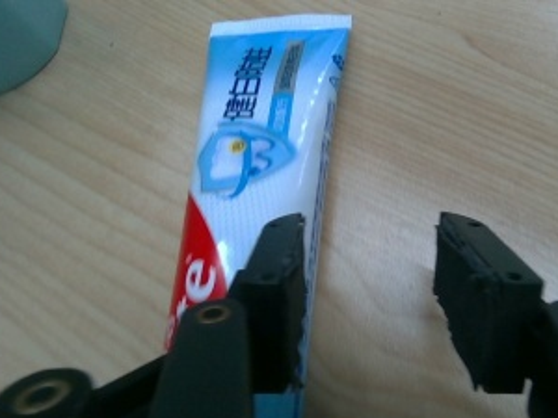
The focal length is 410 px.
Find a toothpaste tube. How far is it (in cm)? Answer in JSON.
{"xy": [278, 56], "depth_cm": 14.6}
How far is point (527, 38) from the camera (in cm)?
15.7
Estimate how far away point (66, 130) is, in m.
0.17
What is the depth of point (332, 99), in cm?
14.3
